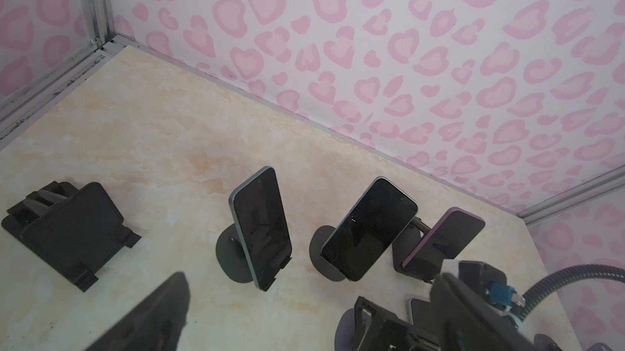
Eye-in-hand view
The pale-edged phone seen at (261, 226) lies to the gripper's left.
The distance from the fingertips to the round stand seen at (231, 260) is thirty-one centimetres.
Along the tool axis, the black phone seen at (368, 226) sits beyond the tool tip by twenty-one centimetres.
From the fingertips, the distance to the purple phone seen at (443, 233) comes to forty centimetres.
